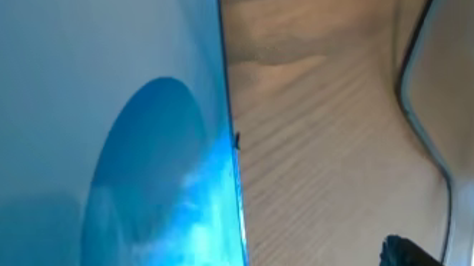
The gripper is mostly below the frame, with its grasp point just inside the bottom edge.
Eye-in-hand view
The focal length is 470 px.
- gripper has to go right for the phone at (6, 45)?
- nope
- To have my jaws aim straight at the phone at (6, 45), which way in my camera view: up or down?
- up
